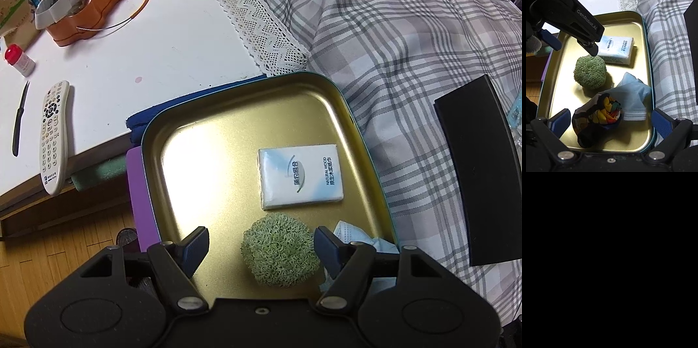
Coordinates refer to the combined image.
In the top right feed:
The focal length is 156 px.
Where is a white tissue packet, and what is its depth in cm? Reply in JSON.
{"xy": [618, 49], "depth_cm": 29.1}
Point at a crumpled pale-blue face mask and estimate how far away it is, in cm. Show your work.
Position in the image: (634, 96)
Endpoints: (621, 107), (646, 84)
Size in the image = sqrt((646 - 621)**2 + (107 - 84)**2) = 34 px
Real size ~ 5.0 cm
Distance from the camera = focal length * real size / size in the image = 156 * 5.0 / 34 = 22.9 cm
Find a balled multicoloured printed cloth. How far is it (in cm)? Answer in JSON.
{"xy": [597, 119], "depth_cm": 20.2}
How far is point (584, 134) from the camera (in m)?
0.201
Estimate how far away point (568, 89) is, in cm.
30.3
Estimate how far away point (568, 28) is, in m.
0.159
